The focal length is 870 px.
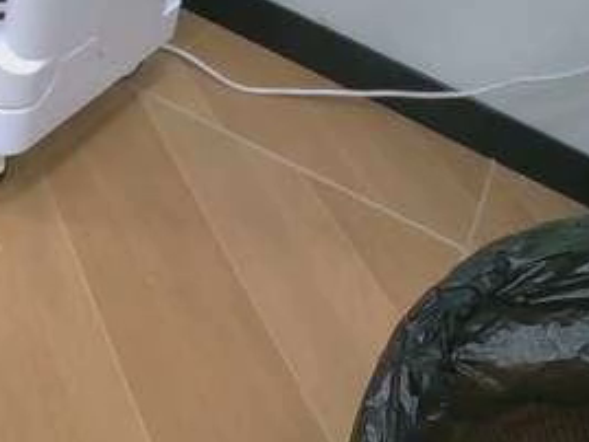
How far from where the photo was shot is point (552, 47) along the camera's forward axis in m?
1.027

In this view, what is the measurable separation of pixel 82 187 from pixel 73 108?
71mm

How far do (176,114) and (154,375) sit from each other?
1.243 ft

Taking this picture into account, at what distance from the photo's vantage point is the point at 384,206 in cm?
93.6

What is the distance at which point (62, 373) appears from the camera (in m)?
0.609

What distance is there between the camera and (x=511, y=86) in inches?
41.86

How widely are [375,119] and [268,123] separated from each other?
16.4 cm

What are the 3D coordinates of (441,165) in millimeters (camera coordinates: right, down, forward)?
(177, -65, 1053)

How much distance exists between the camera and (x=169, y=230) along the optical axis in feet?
2.557

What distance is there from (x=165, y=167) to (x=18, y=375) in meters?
0.315

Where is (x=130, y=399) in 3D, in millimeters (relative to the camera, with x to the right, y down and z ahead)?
(-118, 129, 611)

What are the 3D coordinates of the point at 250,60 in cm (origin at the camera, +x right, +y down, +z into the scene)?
(-5.4, -19.6, 109.6)

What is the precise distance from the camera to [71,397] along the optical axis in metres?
0.595

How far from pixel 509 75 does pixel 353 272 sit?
382 millimetres

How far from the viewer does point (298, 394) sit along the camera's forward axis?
26.43 inches

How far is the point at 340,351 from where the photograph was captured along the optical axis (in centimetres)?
72.8

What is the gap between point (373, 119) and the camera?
42.84 inches
